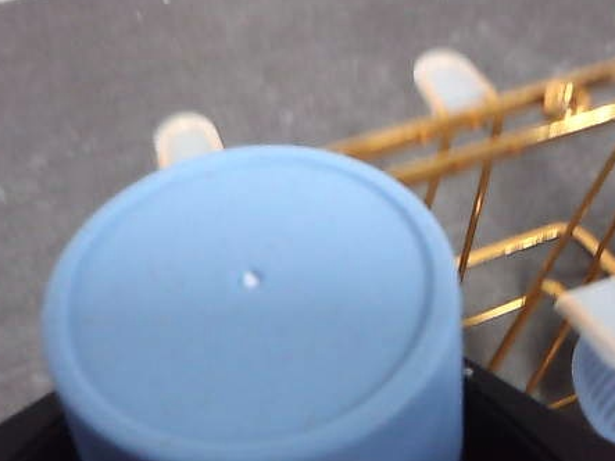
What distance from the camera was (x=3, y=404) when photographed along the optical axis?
29.8cm

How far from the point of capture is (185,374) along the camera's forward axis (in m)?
0.077

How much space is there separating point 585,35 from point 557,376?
283mm

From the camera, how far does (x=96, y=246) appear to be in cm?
9.0

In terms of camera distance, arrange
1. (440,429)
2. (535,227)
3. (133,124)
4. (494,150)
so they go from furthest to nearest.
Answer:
(133,124) > (535,227) > (494,150) > (440,429)

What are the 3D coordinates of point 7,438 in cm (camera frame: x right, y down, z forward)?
(-4.5, 3.1, 9.2)

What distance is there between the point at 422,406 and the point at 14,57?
49.7cm

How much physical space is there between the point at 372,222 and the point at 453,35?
42.8 centimetres

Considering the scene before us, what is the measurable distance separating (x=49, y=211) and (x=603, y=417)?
1.026ft

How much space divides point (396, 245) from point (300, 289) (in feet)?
0.049

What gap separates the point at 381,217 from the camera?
0.091 m

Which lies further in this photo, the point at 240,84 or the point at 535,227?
the point at 240,84

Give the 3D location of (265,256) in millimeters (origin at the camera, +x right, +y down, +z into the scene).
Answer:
(-6, 4, 88)

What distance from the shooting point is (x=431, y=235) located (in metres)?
0.089

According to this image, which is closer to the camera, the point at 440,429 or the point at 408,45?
the point at 440,429

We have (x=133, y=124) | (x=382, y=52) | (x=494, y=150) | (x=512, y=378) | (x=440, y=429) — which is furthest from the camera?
(x=382, y=52)

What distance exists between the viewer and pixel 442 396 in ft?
0.265

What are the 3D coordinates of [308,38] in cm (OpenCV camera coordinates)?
(0.1, -14.6, 48.5)

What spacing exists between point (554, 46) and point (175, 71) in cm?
27.5

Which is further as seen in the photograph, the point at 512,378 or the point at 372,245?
the point at 512,378

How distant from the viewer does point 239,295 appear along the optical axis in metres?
0.084

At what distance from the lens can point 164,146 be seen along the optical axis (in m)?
0.189

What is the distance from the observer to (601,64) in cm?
45.3
